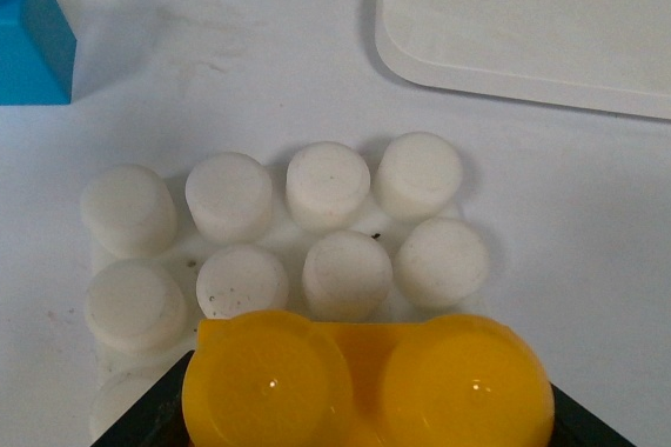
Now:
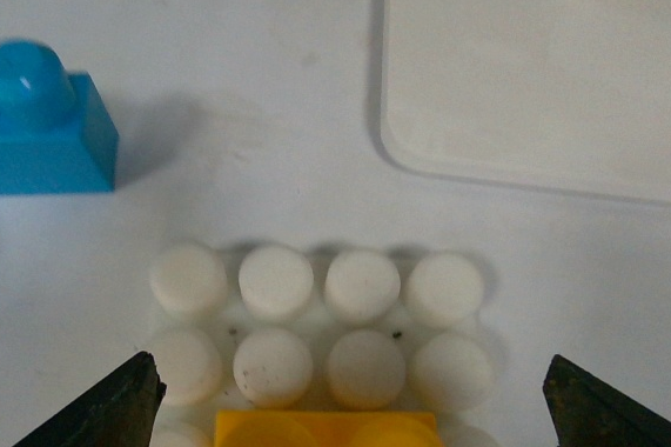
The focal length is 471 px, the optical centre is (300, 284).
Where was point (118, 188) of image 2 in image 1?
[75, 100]
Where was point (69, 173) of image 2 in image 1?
[15, 75]
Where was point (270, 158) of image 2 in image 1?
[250, 69]
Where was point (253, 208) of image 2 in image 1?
[229, 124]
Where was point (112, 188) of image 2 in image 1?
[68, 100]
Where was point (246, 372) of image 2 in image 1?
[212, 297]
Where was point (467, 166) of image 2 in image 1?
[472, 75]
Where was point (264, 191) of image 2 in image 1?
[243, 105]
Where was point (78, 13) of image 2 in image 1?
out of view
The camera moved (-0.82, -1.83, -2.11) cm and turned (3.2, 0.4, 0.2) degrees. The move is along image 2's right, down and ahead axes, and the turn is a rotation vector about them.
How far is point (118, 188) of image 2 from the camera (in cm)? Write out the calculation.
Same point in image 1: (75, 100)
Lens distortion: small
With the camera's turn undone = (75, 100) rotated by (-3.2, -0.4, -0.2) degrees = (75, 130)
Shift in y = 130 - 188 = -58 px
Pixels from centre = 130 - 284 = -154 px
Depth = (focal length × move down - pixels from centre × move ahead) / shift = (471 × (-1.83) - (-154) × (-2.11)) / (-58) = (-861.93 - 324.94) / (-58) = -1186.87 / (-58) = 20.5 cm
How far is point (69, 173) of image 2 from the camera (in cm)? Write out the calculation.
Same point in image 1: (15, 75)
Lens distortion: small
With the camera's turn undone = (15, 75) rotated by (-3.2, -0.4, -0.2) degrees = (16, 106)
Shift in y = 106 - 173 = -67 px
Pixels from centre = 106 - 284 = -178 px
Depth = (focal length × move down - pixels from centre × move ahead) / shift = (471 × (-1.83) - (-178) × (-2.11)) / (-67) = (-861.93 - 375.58) / (-67) = -1237.51 / (-67) = 18.5 cm
